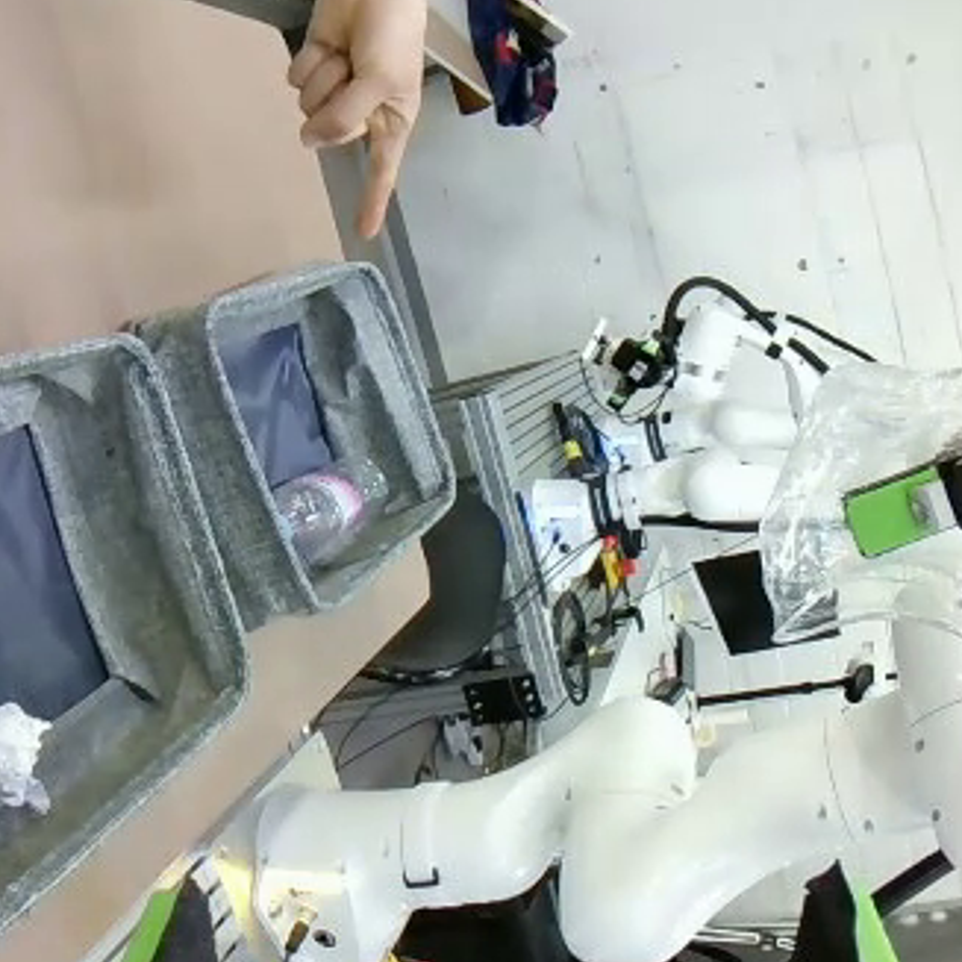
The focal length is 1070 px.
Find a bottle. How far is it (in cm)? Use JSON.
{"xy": [328, 507], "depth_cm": 79.2}
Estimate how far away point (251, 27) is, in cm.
87.4
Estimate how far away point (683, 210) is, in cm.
322.5
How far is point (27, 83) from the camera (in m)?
0.585
